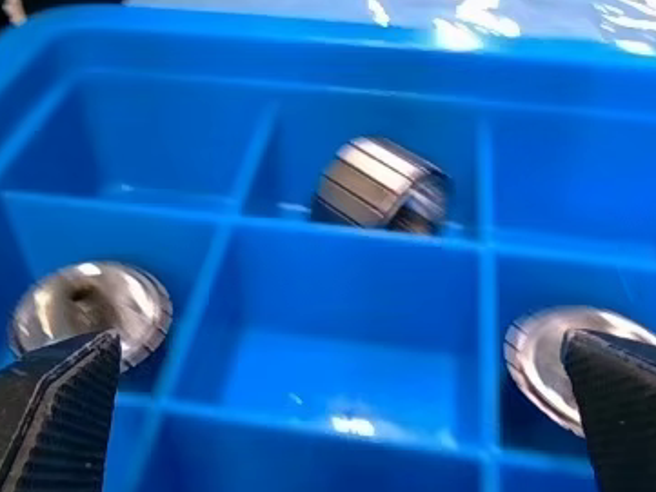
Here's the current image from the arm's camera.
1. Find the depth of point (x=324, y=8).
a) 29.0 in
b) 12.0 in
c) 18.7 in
b
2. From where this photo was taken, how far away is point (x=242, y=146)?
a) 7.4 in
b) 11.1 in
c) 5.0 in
a
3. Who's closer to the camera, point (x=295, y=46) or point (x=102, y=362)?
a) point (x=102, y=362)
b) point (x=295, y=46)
a
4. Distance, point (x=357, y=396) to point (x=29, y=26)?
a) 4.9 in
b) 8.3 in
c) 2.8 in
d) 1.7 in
a
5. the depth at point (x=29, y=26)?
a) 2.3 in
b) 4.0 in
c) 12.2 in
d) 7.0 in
d
